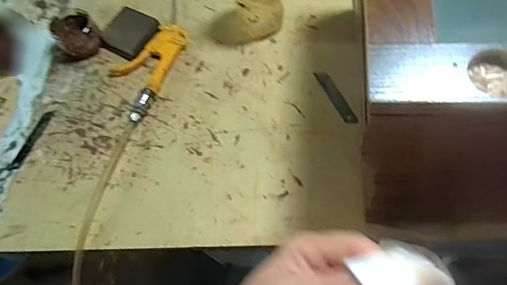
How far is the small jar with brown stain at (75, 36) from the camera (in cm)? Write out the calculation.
Edges: (70, 13), (84, 60)
Real size ≈ 7.5 cm
Size in the image = √((84 − 70)² + (60 − 13)²) = 49 px
Focal length ≈ 440 px
Depth = focal length × real size ÷ size in the image = 440 × 7.5 ÷ 49 = 67.3 cm
